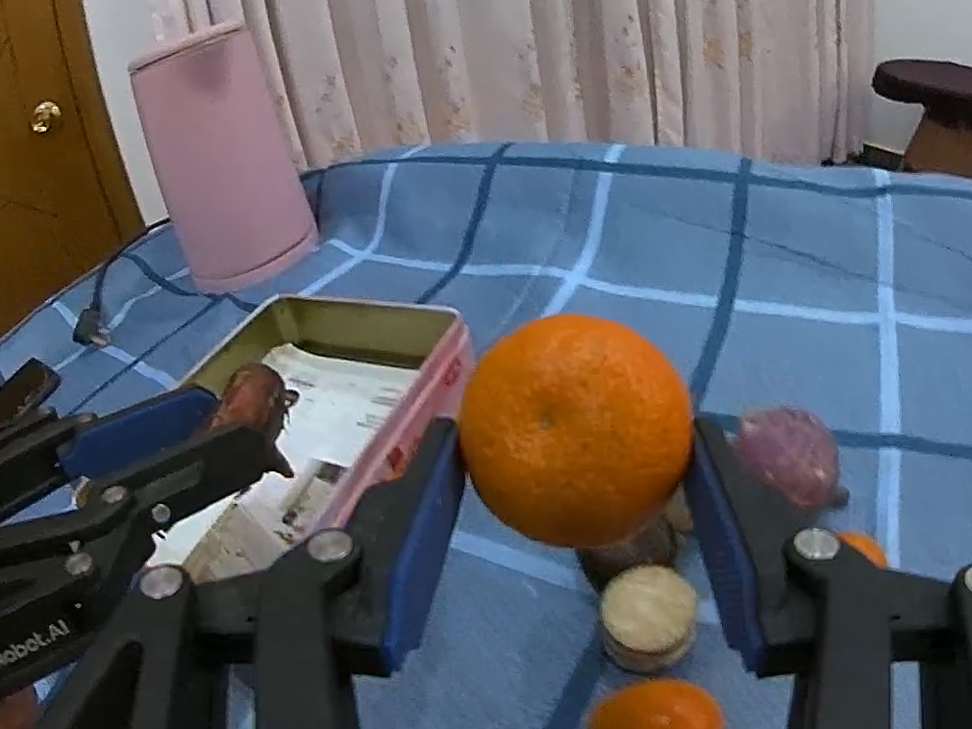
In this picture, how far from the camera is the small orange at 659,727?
around 13.3 cm

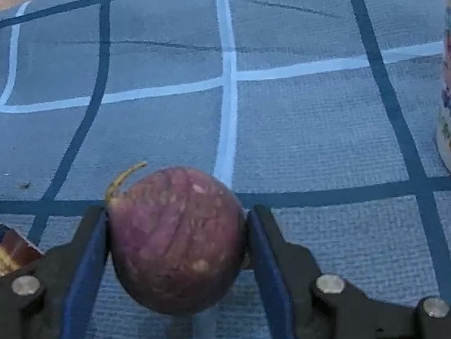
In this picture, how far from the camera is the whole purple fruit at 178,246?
around 9.8 cm

